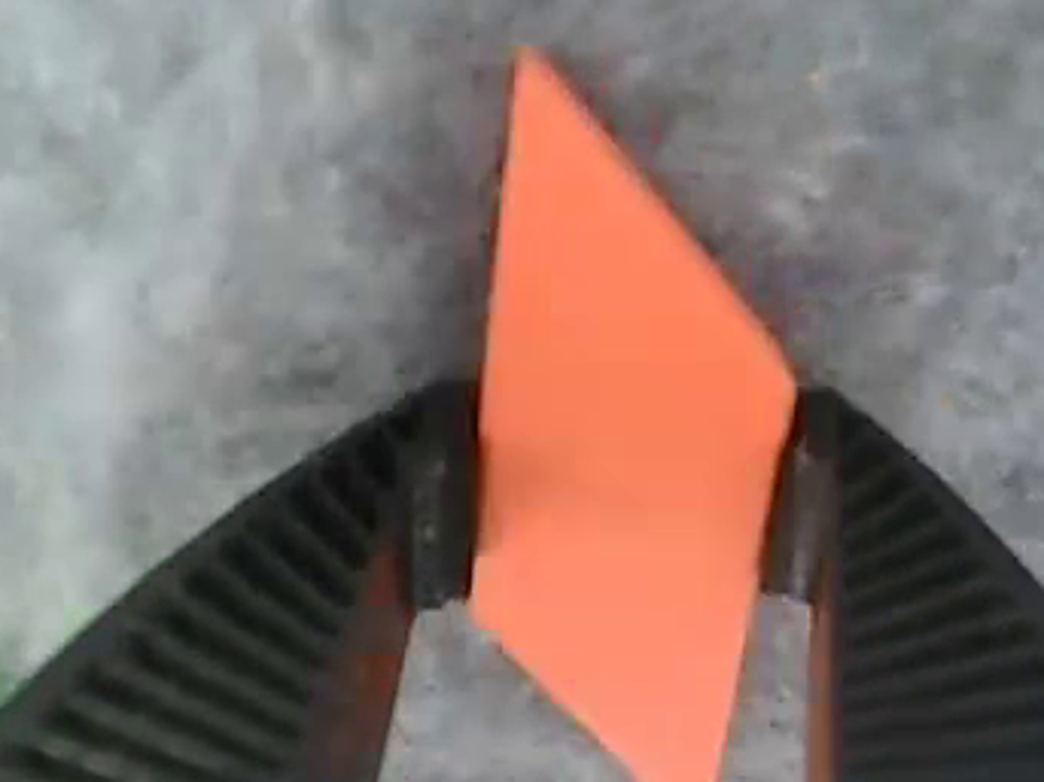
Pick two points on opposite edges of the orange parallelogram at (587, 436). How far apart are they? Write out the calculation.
Real size ≈ 2.5 cm
Edges: (480, 425), (780, 457)
Size in the image = sqrt((780 - 480)^2 + (457 - 425)^2) = 302 px
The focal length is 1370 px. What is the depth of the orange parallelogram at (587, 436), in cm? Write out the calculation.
Depth = focal length * real size / size in the image = 1370 * 2.5 / 302 = 11.3 cm
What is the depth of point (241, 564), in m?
0.100
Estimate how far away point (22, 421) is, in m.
0.122
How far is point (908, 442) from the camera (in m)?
0.124
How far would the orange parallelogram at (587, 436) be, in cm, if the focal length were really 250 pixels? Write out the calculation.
Depth = focal length * real size / size in the image = 250 * 2.5 / 302 = 2.1 cm
